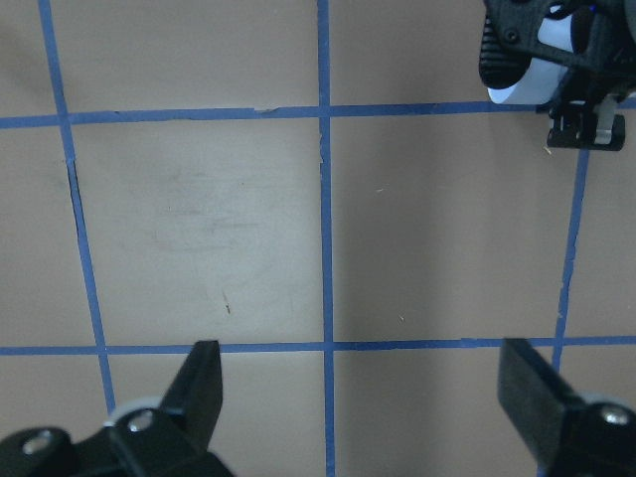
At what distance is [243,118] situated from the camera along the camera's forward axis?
423 millimetres

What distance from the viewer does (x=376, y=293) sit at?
47.0cm

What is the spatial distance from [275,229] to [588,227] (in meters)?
0.303

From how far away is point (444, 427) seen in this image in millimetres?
515

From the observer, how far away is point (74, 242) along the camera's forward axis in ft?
1.500

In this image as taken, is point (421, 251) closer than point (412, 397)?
Yes

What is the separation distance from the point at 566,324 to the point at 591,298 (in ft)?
0.117

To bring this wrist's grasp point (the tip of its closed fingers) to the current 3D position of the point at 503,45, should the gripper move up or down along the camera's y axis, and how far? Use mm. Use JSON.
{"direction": "up", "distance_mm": 139}

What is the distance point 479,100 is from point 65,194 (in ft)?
1.301

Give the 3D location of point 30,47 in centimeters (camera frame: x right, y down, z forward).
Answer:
(-26.0, -16.7, 40.7)

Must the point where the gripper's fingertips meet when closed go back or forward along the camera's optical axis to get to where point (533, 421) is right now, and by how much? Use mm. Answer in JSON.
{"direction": "back", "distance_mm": 39}

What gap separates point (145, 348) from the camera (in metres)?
0.489

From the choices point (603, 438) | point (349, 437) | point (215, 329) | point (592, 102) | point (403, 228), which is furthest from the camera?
point (349, 437)

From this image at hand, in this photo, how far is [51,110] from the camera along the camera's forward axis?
422mm

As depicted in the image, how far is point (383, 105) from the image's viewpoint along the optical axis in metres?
0.419

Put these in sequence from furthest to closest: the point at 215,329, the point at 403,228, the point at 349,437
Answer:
the point at 349,437 > the point at 215,329 > the point at 403,228

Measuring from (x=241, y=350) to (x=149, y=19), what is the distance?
326 millimetres

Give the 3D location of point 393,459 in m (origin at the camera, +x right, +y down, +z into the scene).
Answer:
(0.076, 0.253, 0.527)

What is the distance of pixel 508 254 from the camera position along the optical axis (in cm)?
45.8

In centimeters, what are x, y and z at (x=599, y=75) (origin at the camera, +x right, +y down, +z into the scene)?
(15.0, -8.9, 25.3)

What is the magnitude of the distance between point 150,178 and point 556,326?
0.432m

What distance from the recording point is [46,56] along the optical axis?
40.9 cm

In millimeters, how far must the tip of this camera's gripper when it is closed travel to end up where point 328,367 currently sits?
350

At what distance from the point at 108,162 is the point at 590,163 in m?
0.450

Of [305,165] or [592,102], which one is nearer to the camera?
[592,102]

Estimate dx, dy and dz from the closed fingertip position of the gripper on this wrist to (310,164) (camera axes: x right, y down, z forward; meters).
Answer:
(-0.026, -0.106, 0.275)
